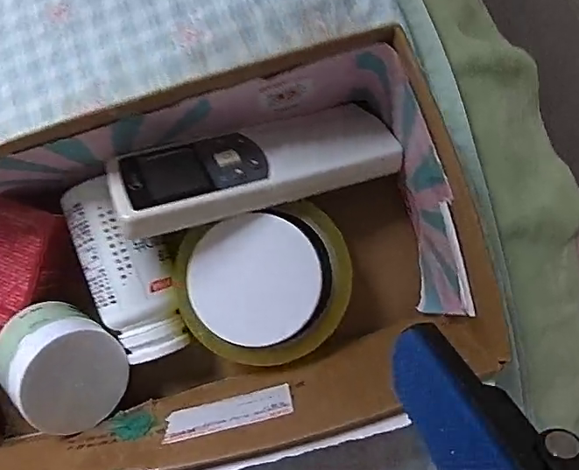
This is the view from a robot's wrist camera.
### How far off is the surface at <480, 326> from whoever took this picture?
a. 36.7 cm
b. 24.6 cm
b. 24.6 cm

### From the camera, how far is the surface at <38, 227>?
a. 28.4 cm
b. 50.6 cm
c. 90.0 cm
a. 28.4 cm

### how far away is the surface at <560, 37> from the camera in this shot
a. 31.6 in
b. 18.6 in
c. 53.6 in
b. 18.6 in

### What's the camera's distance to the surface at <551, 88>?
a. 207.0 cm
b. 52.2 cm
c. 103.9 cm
b. 52.2 cm

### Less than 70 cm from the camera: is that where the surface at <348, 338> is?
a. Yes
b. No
a. Yes

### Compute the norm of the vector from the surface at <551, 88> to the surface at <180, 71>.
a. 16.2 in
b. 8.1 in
a. 16.2 in

